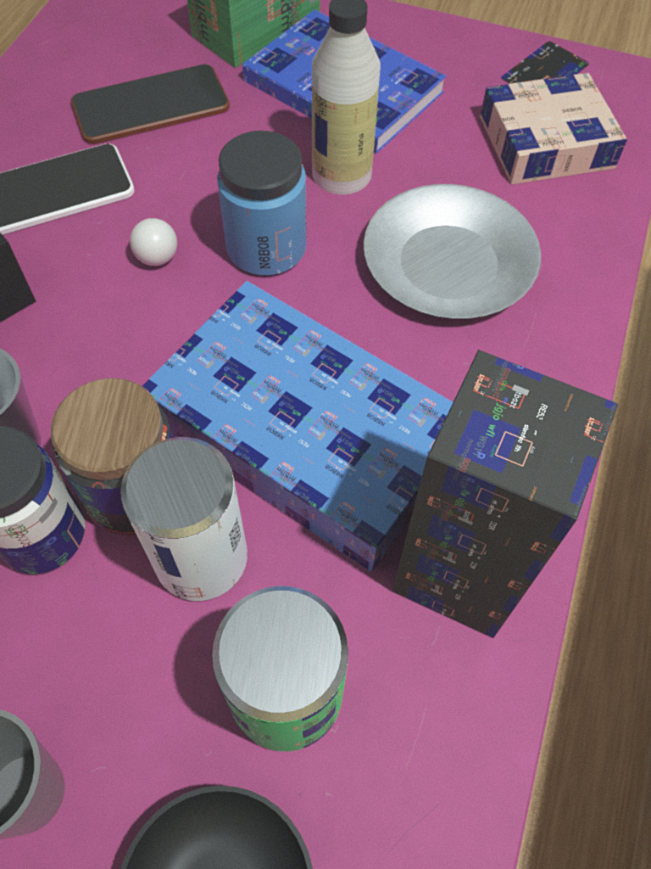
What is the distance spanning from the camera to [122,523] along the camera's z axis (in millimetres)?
563

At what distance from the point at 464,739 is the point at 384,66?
25.25 inches

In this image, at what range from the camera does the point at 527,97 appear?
0.78 metres

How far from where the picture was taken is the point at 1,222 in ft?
2.38

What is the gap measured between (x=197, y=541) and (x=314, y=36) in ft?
1.98

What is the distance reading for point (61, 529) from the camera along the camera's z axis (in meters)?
0.54

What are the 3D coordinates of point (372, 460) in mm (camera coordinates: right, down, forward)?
(33, 18, 566)

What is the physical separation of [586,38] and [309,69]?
137.8 cm

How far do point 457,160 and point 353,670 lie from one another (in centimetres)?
49.7

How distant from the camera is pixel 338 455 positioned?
56.8 centimetres

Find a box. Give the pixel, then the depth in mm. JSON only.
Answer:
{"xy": [304, 419], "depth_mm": 582}

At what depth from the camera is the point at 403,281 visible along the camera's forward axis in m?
0.70

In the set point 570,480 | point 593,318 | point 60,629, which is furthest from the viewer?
point 593,318

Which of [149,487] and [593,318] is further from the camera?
[593,318]

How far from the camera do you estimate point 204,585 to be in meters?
0.53

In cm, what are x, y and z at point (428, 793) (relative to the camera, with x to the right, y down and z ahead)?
(6.4, 22.3, 50.6)

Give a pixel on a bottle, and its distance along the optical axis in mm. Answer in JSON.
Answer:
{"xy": [344, 101], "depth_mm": 669}

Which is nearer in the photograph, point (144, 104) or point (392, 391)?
point (392, 391)

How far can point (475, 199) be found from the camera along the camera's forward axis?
28.86 inches
